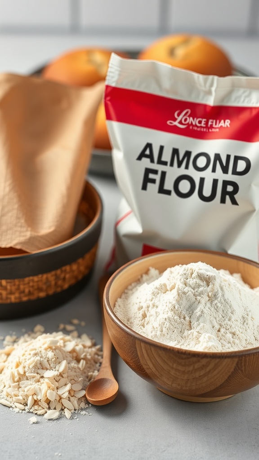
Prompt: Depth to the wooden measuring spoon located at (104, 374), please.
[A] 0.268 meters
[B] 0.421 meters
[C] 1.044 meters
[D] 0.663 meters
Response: [D]

